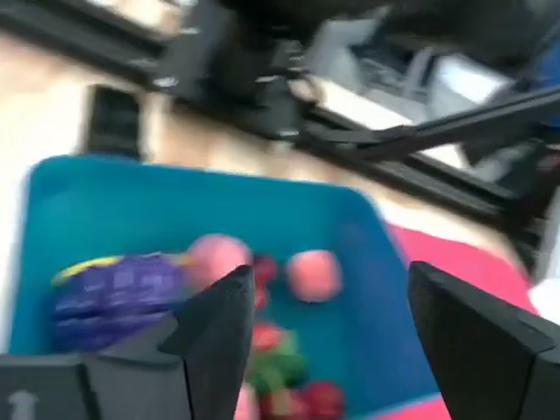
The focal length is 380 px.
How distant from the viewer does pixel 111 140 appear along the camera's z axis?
250mm

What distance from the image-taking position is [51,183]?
155mm

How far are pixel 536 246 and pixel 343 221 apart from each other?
1.020 feet

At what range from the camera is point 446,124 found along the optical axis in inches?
13.81

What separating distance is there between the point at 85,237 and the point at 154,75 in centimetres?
17.3

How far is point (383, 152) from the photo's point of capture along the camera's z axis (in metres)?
0.361

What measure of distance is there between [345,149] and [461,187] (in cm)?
17.6

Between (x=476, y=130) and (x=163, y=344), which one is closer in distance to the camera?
(x=163, y=344)

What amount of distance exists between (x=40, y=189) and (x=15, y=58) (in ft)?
0.605

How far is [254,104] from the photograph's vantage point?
33.0cm

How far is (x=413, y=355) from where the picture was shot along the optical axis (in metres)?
0.183

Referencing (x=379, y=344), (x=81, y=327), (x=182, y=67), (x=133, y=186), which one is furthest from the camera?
(x=182, y=67)

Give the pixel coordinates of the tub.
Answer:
(210, 198)

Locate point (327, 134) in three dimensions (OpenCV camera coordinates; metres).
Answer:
(0.045, -0.072, 0.359)

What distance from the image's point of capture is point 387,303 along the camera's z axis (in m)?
0.207

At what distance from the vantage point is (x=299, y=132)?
340mm

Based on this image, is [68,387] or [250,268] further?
[250,268]

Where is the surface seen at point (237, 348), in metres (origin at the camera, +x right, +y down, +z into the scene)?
(-0.010, 0.031, 0.086)
